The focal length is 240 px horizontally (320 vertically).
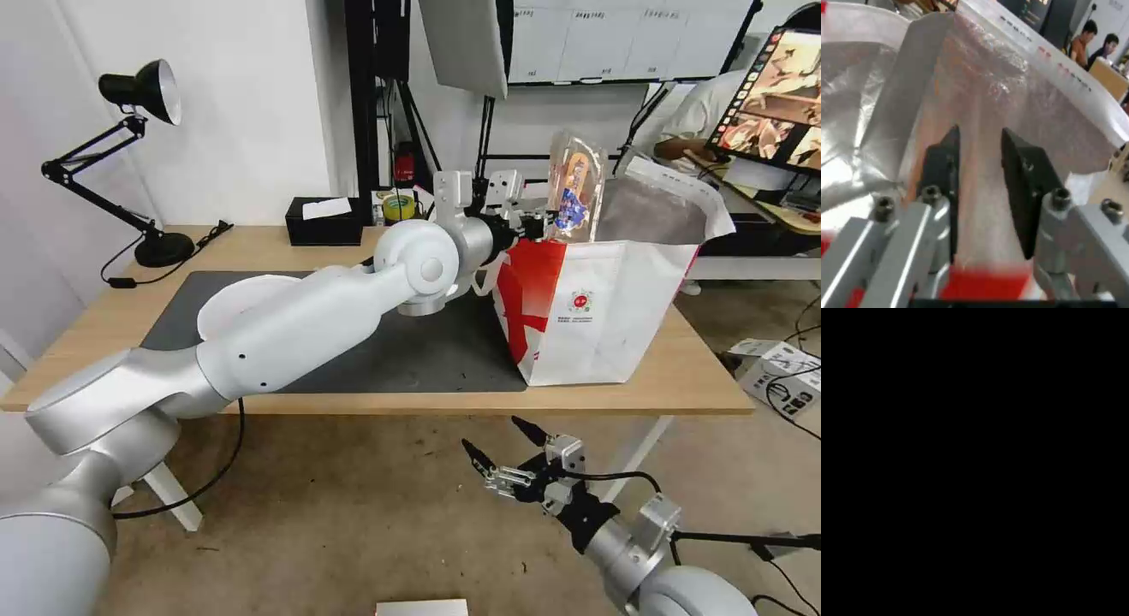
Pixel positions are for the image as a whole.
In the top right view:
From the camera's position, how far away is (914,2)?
4.901 ft

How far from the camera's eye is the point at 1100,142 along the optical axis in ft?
0.778

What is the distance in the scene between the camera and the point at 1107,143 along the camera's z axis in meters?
0.235

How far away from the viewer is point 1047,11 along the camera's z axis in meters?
1.344

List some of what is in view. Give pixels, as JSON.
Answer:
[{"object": "tray", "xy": [981, 117]}]
